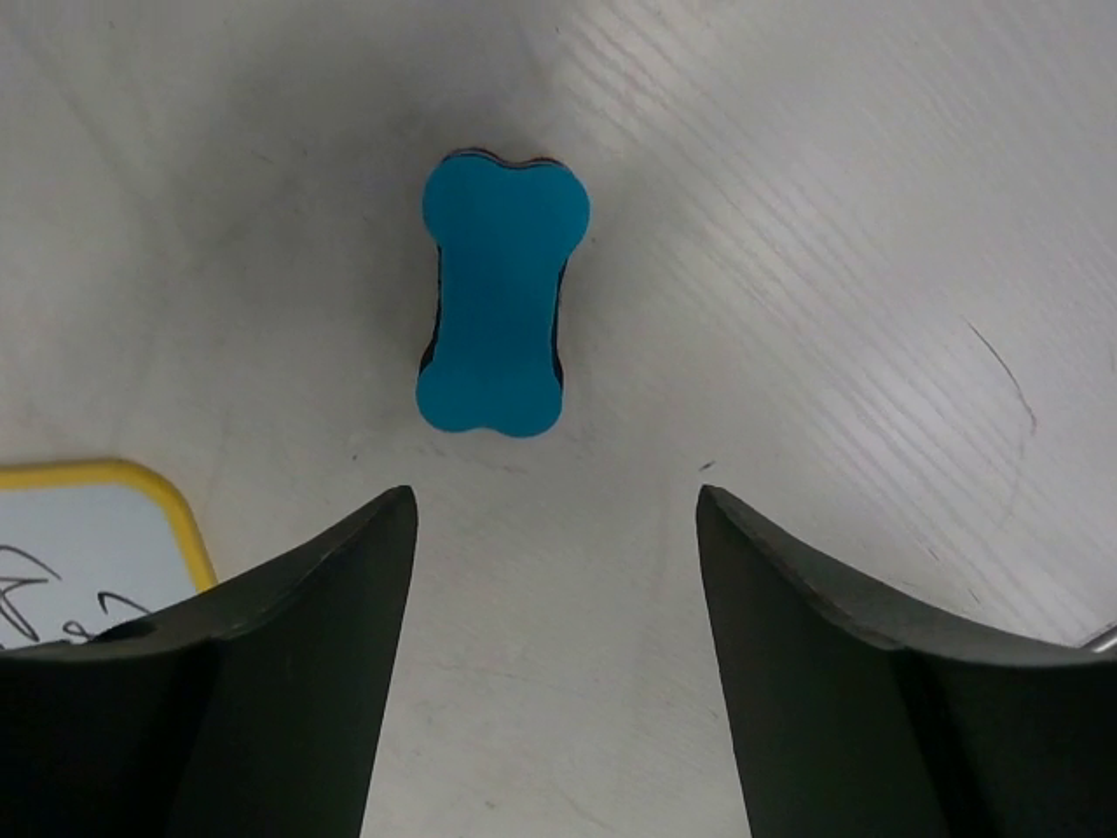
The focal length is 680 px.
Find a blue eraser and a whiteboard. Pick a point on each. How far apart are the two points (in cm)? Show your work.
Blue eraser: at (507, 222), depth ≈ 16.4 cm
Whiteboard: at (102, 549), depth ≈ 22.3 cm
Gap across the image ≈ 16.5 cm
Depth gap = 22.3 - 16.4 = 5.9 cm
Straight-line distance = √(gap across the image² + depth gap²) = √(16.5² + 5.9²) = 17.5 cm
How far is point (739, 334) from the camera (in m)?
0.20
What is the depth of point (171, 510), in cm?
21.8
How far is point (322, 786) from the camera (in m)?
0.09
